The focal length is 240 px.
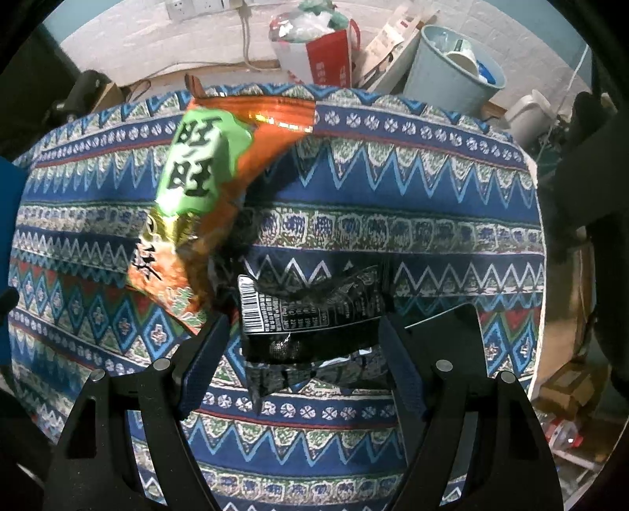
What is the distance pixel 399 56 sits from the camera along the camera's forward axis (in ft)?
1.342

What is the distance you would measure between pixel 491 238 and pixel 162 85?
1021mm

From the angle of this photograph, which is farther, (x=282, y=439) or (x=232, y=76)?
(x=232, y=76)

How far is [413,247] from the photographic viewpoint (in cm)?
15.6

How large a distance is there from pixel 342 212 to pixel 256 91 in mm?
115

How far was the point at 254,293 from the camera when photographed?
0.379ft

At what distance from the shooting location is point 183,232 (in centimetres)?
10.3

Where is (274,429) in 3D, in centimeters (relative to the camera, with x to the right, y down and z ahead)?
(-2.2, 12.6, 14.1)

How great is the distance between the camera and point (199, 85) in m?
0.112

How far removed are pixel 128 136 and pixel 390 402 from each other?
1.006 feet

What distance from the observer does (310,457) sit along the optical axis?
134 mm

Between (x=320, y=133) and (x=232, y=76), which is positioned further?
(x=232, y=76)

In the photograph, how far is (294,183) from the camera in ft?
0.525

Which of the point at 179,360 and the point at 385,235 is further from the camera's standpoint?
the point at 385,235

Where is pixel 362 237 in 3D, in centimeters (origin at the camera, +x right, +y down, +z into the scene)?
(3.9, -1.2, 16.1)

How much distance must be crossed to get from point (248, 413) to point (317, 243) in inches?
5.18

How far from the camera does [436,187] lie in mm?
157
